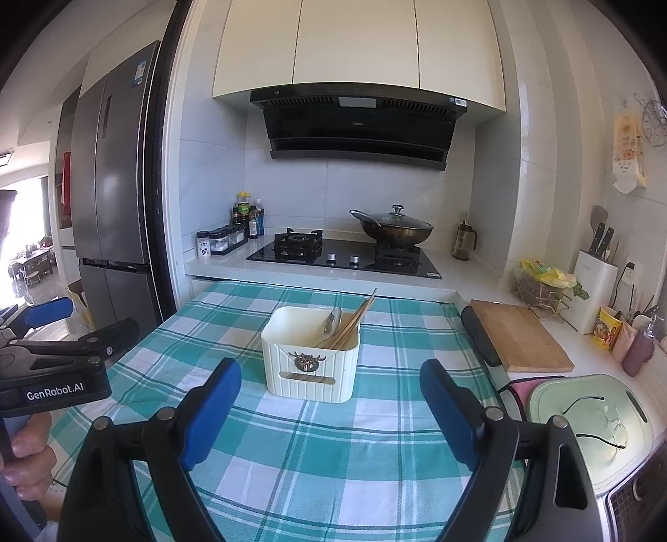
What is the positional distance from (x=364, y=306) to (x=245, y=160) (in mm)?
1217

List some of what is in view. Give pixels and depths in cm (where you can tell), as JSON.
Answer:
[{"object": "white countertop", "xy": [234, 260], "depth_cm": 96.4}, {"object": "wooden chopping board", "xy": [516, 337], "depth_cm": 48.1}, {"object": "black glass gas hob", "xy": [345, 257]}, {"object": "shiny metal spoon", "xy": [334, 321], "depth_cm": 46.8}, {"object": "cream ribbed plastic utensil box", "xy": [309, 367], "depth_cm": 39.6}, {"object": "dark lidded wok", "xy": [395, 231], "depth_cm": 91.9}]

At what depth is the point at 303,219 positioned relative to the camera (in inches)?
53.36

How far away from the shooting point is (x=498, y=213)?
859mm

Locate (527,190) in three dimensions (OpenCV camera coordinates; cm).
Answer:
(72.8, -35.9, 67.5)

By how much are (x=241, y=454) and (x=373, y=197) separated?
1.240 m

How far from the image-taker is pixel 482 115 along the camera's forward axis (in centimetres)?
79.7

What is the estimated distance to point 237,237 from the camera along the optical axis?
1149 millimetres

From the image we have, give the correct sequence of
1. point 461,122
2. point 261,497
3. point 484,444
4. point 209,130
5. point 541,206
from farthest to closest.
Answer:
1. point 461,122
2. point 209,130
3. point 541,206
4. point 261,497
5. point 484,444

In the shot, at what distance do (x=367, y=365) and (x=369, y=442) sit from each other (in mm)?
197

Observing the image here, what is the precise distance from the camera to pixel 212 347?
1.797 feet

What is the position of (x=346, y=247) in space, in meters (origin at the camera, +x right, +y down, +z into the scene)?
(0.083, -0.195, 1.196)

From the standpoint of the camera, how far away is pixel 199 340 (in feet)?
1.854

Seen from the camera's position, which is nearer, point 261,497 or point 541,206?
point 261,497

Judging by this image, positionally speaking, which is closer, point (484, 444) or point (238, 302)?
point (484, 444)

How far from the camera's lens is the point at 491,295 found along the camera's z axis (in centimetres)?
75.3

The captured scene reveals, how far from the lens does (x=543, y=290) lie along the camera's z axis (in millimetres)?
626

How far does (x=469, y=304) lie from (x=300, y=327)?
0.500 metres
